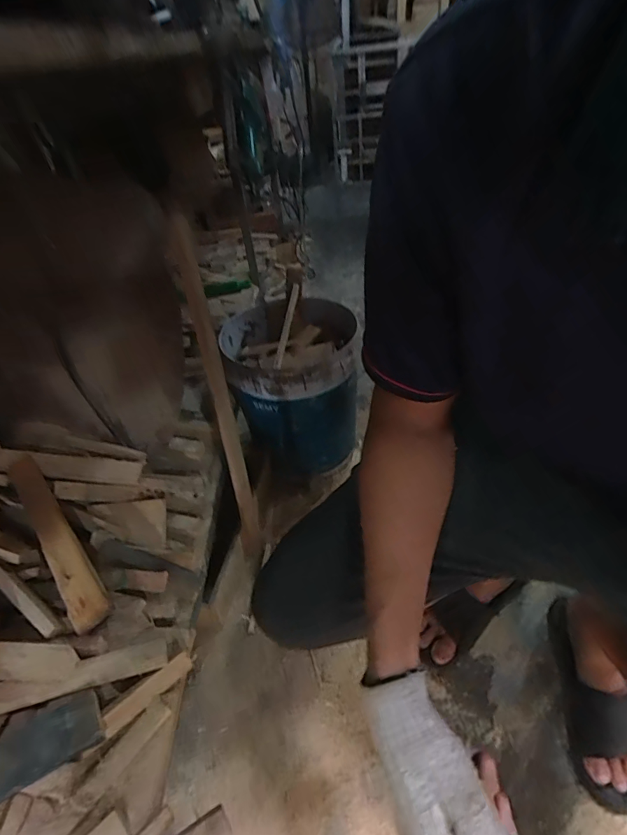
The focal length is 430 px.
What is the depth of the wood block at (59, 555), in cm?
58.8
